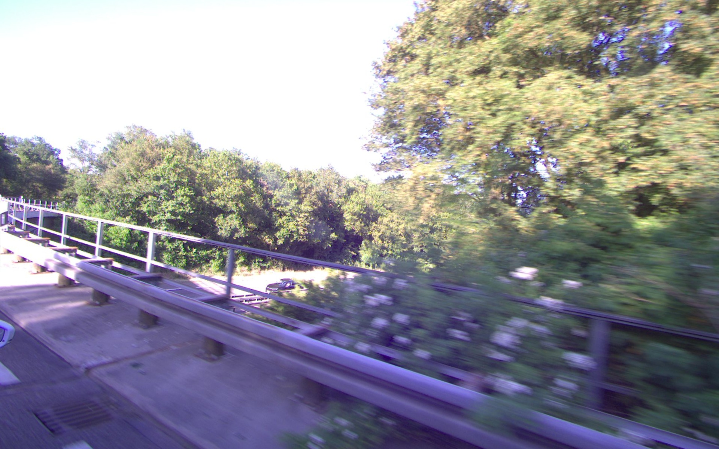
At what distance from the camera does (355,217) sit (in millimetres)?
67743

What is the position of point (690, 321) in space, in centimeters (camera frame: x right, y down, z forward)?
(226, 57, 253)

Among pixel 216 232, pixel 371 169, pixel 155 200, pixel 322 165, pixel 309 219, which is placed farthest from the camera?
pixel 322 165

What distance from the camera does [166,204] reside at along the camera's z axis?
41.7 metres

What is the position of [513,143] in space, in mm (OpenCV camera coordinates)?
(1384, -796, 3358)

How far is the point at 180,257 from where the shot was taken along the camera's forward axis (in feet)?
142

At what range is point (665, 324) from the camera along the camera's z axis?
263cm

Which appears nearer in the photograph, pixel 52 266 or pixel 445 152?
pixel 445 152

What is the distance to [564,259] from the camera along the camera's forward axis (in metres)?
4.98

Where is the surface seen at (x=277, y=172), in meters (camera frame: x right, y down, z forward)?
(-12.67, -9.02, 55.76)

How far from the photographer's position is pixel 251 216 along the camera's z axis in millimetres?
49260

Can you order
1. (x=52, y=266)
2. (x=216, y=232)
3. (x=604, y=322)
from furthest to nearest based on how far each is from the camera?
(x=216, y=232) → (x=52, y=266) → (x=604, y=322)

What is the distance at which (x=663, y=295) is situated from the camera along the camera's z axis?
2.51m

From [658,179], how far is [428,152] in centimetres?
572

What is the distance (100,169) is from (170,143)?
15.2m

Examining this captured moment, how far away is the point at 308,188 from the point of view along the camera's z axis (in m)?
59.4

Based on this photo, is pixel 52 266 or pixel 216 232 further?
pixel 216 232

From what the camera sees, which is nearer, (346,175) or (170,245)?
(170,245)

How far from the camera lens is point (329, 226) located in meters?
69.8

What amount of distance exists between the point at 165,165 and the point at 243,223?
47.5ft

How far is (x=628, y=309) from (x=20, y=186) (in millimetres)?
98656

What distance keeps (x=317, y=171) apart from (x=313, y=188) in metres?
11.7

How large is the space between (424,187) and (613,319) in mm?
6662
